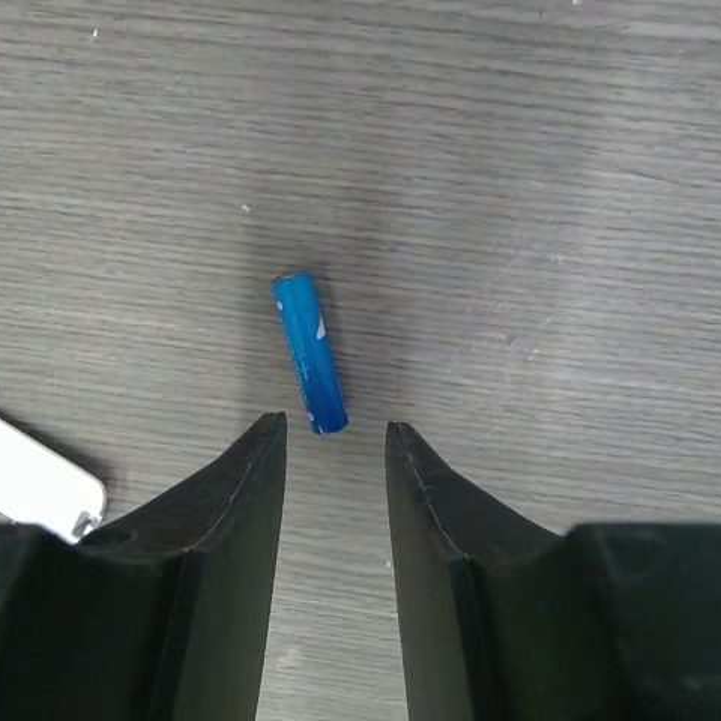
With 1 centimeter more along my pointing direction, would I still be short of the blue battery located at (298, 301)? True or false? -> true
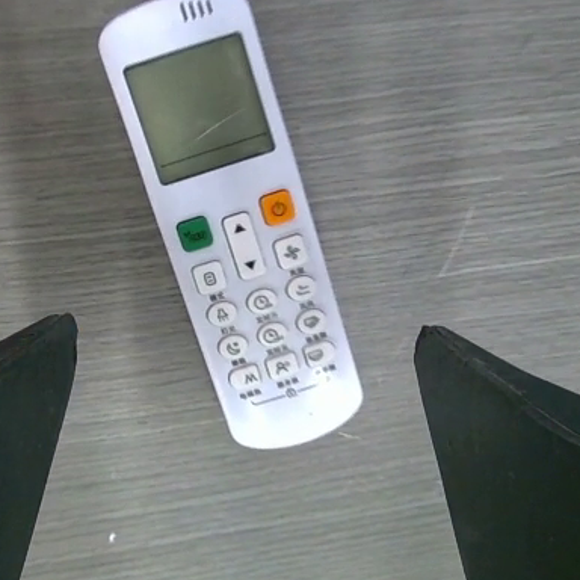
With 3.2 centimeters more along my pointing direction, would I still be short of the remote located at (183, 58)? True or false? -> true
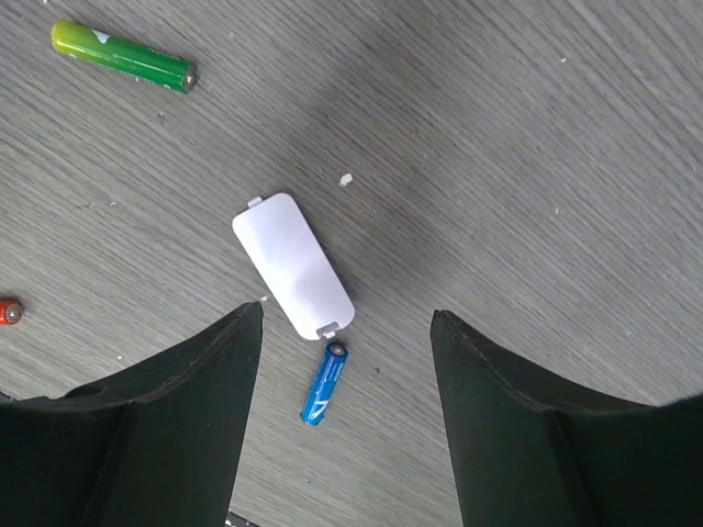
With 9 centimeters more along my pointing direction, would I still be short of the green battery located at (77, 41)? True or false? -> false
